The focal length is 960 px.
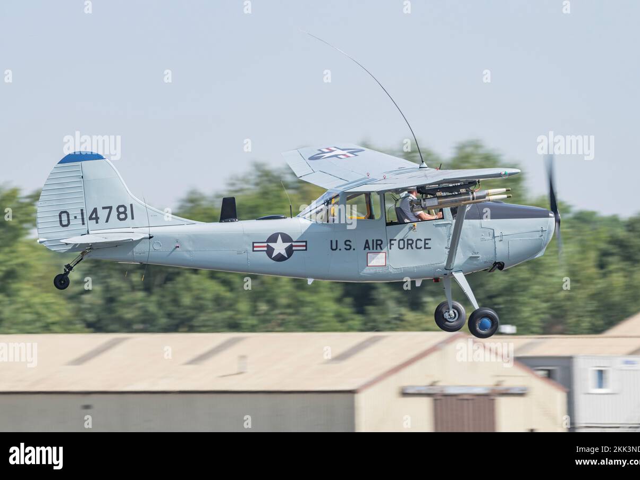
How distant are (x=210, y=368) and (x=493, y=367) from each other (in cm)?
710

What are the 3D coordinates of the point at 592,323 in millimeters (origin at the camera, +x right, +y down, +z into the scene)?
(13956, 4267, 48979)

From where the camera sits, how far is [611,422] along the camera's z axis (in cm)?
2788

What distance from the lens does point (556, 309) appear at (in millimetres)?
48246

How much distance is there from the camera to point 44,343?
2703cm

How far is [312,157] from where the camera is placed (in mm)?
19830

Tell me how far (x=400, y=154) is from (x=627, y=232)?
47.0 ft

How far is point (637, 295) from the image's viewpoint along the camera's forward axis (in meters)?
49.7

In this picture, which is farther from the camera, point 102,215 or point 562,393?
point 562,393

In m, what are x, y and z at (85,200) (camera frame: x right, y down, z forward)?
(-4.21, -0.72, 17.32)

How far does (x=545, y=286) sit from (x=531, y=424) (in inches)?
962

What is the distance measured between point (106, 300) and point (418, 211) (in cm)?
3303

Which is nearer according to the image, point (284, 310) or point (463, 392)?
point (463, 392)

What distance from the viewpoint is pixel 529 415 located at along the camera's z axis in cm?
2366

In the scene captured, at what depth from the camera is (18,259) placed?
47.9 metres

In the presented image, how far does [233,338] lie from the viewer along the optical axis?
26302 millimetres

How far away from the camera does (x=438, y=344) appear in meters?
24.0

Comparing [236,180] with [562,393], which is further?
[236,180]

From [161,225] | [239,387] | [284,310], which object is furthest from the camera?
[284,310]

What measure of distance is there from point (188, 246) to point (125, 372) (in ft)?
28.9

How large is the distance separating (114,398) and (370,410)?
20.6 feet

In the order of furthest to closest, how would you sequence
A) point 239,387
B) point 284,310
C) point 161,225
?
point 284,310
point 239,387
point 161,225
